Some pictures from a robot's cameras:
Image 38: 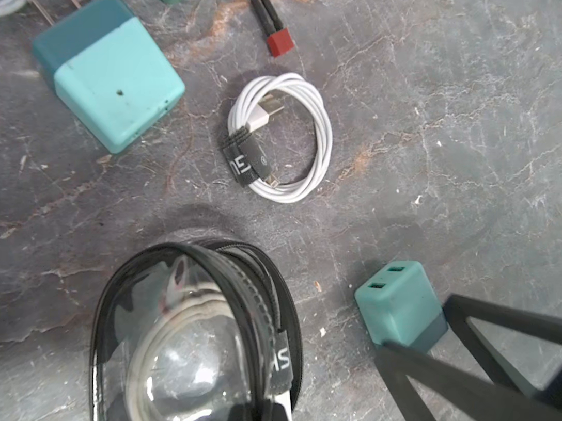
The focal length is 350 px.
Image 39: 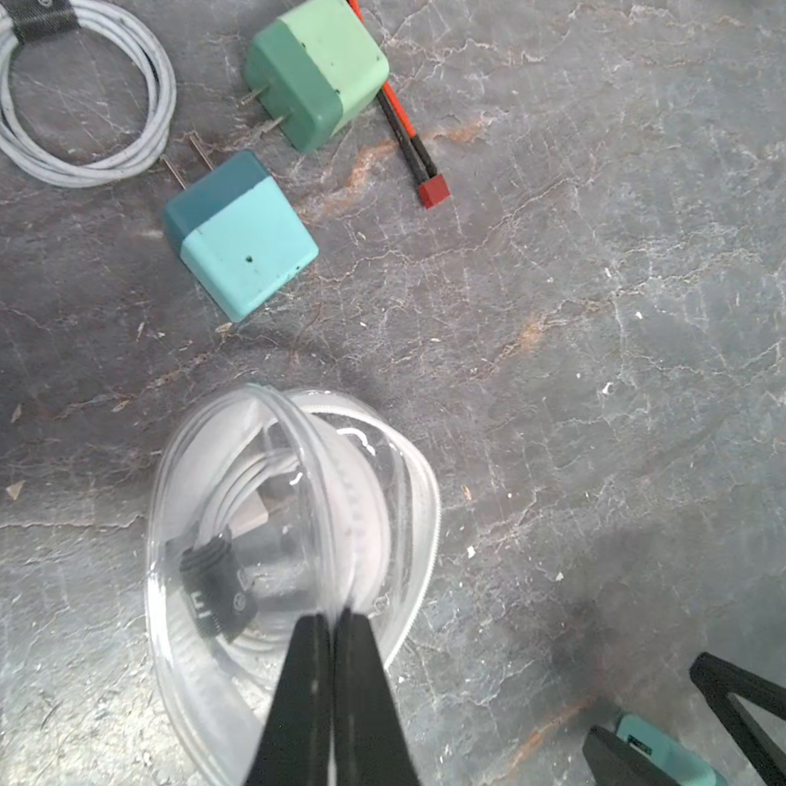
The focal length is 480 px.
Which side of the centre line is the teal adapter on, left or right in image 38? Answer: Left
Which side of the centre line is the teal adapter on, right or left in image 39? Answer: Left
